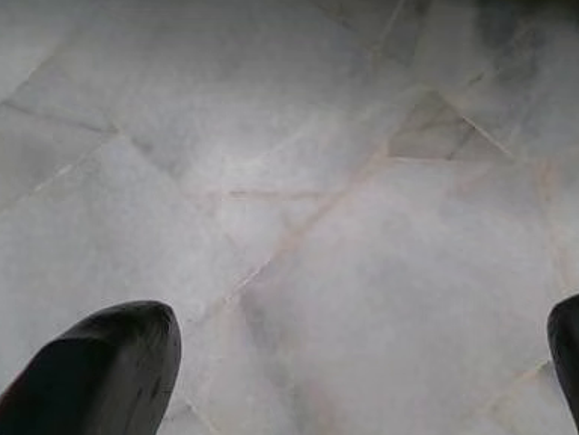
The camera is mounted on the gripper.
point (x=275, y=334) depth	65.5 centimetres
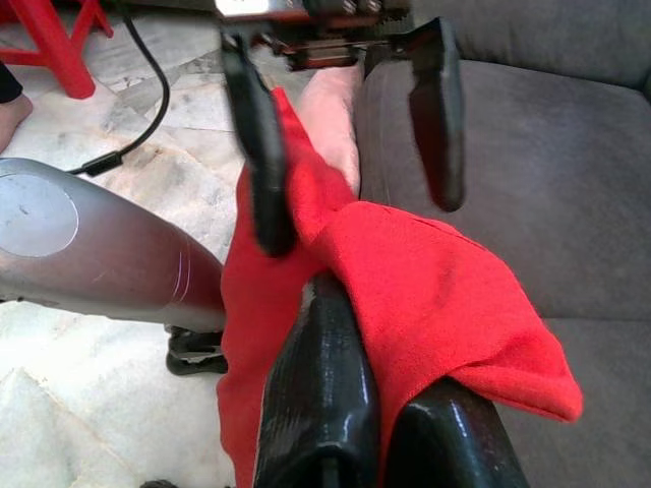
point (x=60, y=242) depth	25.2 centimetres
